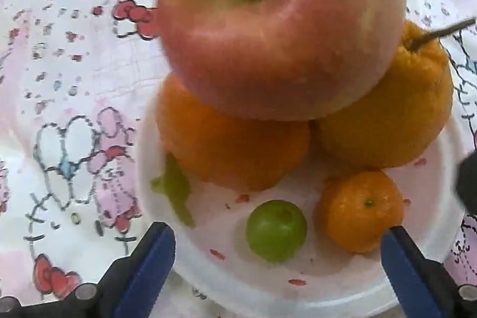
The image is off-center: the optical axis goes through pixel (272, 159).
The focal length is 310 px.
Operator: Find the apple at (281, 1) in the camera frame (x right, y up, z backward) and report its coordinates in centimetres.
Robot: 0.1, 3.6, -7.3
